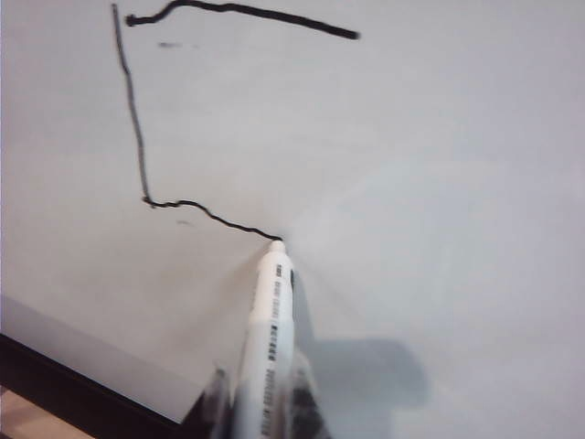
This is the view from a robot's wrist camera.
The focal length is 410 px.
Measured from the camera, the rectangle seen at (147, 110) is 18.0 cm away.
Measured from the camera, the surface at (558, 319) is 14.4 cm away.
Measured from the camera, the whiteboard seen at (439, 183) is 13.9 cm away.
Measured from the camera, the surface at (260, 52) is 14.4 cm away.
